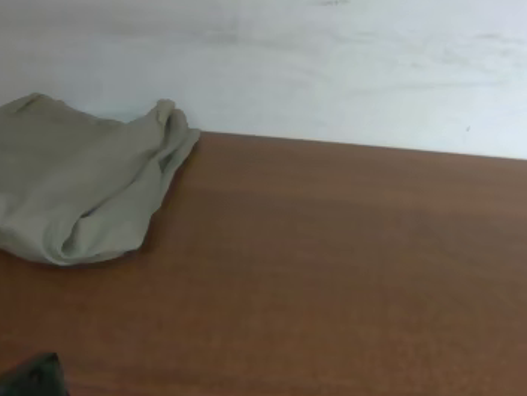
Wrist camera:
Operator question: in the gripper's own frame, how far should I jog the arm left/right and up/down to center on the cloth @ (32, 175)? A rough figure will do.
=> Go 25 cm left and 10 cm down.
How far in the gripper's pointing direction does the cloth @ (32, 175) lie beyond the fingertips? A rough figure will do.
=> Estimated 34 cm.
